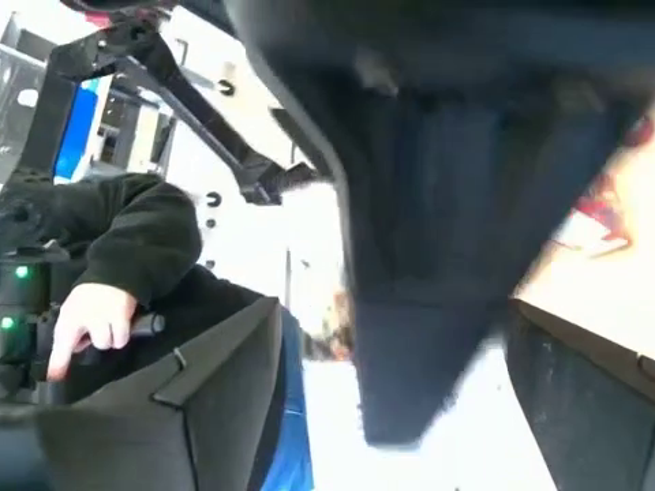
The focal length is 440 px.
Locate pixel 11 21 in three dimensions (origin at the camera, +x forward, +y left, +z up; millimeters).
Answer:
(3232, 2227, 1587)

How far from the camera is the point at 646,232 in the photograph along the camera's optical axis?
1.207ft

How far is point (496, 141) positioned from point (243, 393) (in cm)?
6.1

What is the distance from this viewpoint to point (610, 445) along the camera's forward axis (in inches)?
2.58

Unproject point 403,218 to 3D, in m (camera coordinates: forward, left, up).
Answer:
(0.067, -0.012, 0.004)

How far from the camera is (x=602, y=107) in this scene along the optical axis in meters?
0.058

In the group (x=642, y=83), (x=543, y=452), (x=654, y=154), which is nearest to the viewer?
(x=642, y=83)

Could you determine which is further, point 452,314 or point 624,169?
point 624,169

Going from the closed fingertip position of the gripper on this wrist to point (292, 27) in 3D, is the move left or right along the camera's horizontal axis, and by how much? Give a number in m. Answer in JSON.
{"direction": "left", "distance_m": 0.021}

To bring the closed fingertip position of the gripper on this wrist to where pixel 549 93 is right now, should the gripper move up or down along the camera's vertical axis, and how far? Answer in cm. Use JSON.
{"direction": "up", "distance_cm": 3.9}

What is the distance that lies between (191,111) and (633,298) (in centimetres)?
60.0

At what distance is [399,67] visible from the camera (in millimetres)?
56

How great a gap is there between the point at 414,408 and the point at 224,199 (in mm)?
3625

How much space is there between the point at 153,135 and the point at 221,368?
4.068m

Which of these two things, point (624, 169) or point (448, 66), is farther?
point (624, 169)

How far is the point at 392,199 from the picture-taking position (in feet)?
0.216

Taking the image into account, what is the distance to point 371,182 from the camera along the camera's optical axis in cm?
6.4

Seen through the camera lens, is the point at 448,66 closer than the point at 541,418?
Yes

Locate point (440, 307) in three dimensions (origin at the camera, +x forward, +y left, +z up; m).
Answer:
(0.074, -0.019, -0.010)

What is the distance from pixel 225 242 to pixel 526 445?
308.8cm

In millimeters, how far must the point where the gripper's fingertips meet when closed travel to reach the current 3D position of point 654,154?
400

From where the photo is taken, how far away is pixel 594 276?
394 mm

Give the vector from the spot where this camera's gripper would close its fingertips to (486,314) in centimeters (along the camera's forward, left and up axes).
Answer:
(-3.4, -1.0, 0.6)

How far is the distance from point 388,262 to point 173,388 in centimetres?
3.7

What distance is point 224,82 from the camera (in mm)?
4075

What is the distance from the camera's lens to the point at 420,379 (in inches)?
3.20

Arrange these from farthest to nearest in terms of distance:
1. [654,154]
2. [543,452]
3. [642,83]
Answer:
[654,154]
[543,452]
[642,83]
